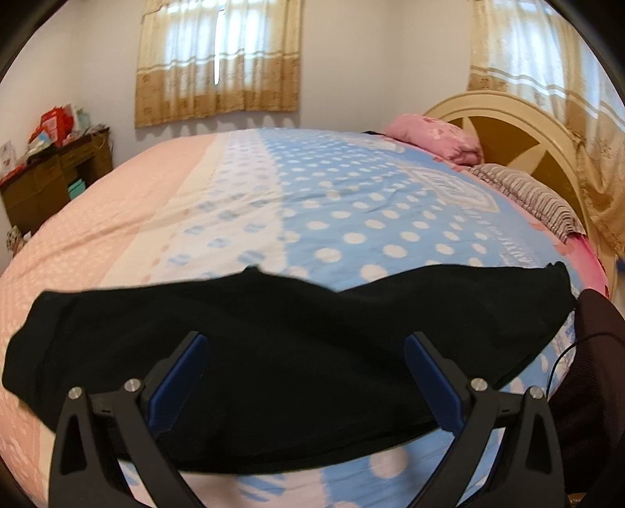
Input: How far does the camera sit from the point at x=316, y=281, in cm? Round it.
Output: 24 cm
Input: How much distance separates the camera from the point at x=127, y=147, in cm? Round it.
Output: 158 cm
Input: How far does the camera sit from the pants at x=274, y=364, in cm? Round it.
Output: 15 cm
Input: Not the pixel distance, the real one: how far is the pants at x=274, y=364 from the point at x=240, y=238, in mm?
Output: 178 mm
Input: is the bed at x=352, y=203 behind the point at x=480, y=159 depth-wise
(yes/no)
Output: no
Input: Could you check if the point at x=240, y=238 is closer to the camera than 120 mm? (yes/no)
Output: no
